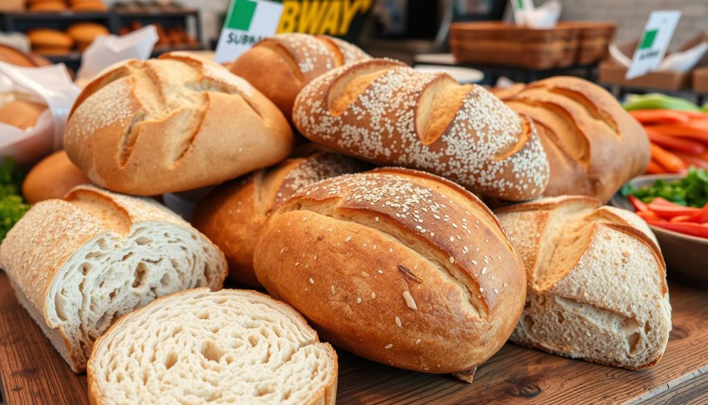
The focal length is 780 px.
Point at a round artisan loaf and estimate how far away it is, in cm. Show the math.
Location: (396, 268)
Edges: (263, 228), (522, 309)
Apparent span = sqrt((522 - 263)^2 + (309 - 228)^2) = 271 px
Physical span ≈ 22.3 cm
Distance from the camera = focal length * physical span / apparent span = 780 * 22.3 / 271 = 64.2 cm
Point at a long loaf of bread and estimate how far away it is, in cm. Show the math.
Location: (424, 127)
Edges: (301, 91), (548, 165)
Apparent span = sqrt((548 - 301)^2 + (165 - 91)^2) = 258 px
Physical span ≈ 24.7 cm
Distance from the camera = focal length * physical span / apparent span = 780 * 24.7 / 258 = 74.7 cm
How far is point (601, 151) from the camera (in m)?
0.86
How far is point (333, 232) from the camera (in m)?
0.65
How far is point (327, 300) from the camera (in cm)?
63.7
